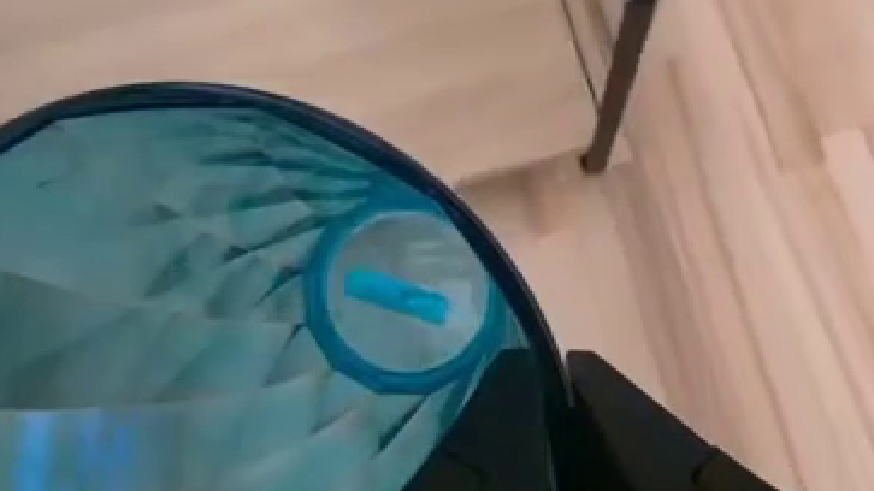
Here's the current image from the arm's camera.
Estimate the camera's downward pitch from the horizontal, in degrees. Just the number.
76

